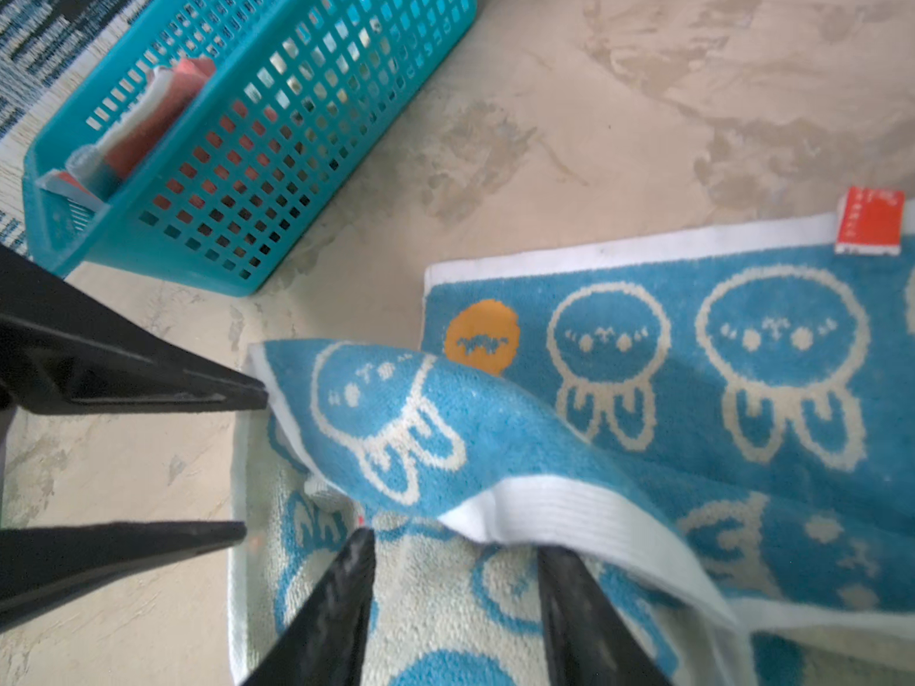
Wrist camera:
Query: Along the horizontal axis of the image, is the red tag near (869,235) left or right of the towel near (729,407)?
Result: right
Query: Within the camera frame, is the towel near (729,407) situated up or down from the red tag?
Result: down
